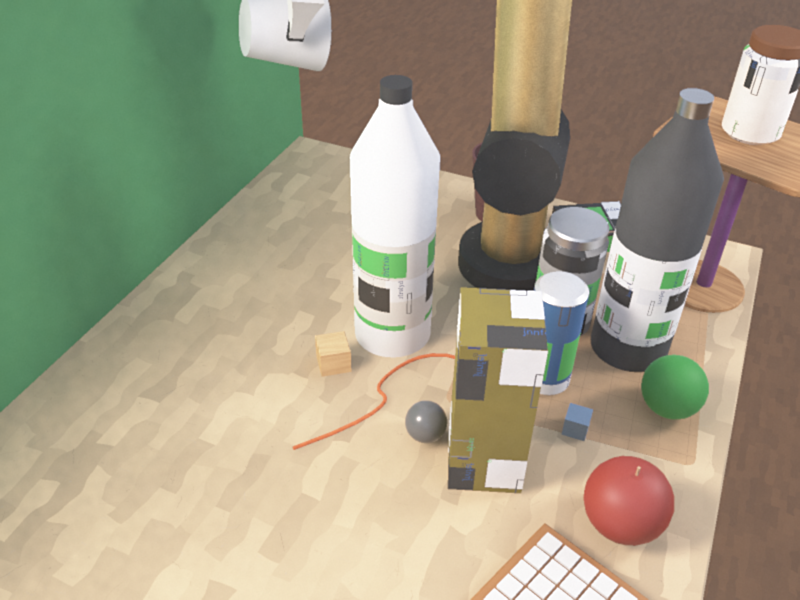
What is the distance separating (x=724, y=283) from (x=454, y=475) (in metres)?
0.468

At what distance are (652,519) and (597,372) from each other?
0.235 m

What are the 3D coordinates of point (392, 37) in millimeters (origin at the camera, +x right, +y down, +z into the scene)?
(-30, -1037, 3239)

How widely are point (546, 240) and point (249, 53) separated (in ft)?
1.257

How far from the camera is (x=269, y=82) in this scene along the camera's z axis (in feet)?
3.829

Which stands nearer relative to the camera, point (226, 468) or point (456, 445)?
point (456, 445)

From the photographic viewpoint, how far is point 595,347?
0.929 meters

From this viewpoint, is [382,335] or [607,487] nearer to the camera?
[607,487]

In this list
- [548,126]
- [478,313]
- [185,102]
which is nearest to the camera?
[478,313]

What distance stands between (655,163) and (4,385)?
687 mm

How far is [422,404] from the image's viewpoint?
2.666ft

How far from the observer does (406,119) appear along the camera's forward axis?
0.761 metres

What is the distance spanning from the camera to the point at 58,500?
77.0 centimetres

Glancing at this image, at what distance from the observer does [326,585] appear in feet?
2.324

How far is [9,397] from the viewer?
858 mm

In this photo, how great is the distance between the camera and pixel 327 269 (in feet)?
3.414

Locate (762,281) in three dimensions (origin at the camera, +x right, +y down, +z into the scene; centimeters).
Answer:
(93.2, -4.8, 210.8)
